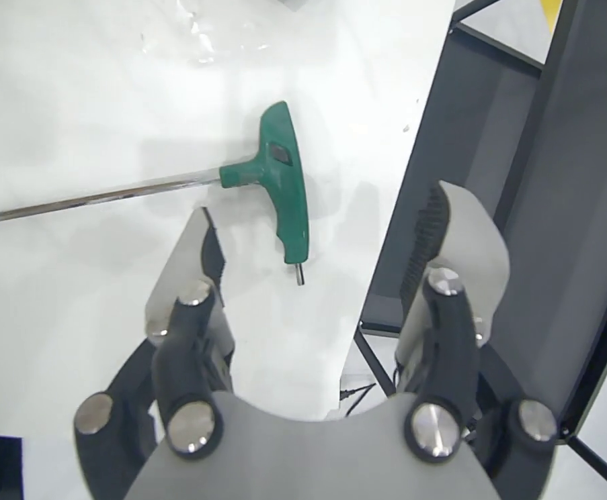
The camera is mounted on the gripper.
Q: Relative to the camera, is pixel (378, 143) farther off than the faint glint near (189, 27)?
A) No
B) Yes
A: B
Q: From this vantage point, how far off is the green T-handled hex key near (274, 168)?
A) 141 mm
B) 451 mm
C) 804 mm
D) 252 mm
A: A
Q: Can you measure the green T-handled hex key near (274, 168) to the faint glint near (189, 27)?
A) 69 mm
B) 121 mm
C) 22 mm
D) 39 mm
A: A
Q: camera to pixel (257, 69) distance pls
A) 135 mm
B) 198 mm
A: A
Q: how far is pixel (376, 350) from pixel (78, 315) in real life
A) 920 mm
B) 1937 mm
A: A
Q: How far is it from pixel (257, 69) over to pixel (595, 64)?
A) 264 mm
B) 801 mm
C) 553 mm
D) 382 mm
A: C
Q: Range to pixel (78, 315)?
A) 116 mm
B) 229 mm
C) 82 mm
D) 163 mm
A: D
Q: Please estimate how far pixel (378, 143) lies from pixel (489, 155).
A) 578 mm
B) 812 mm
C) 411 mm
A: B
